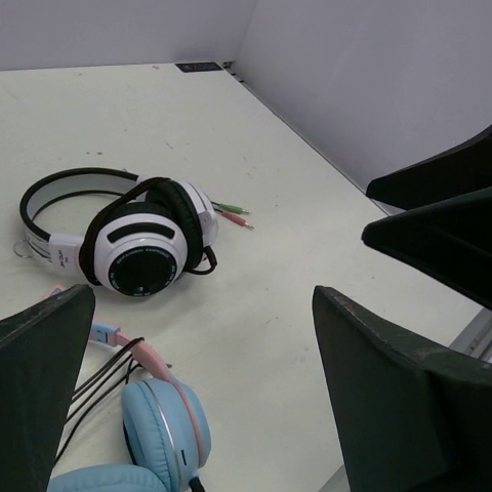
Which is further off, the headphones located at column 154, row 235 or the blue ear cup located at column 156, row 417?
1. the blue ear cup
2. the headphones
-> 2
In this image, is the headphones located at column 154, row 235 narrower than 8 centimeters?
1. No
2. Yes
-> 1
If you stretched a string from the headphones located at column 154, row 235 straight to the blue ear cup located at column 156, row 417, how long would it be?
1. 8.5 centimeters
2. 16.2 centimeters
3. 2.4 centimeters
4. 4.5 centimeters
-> 2
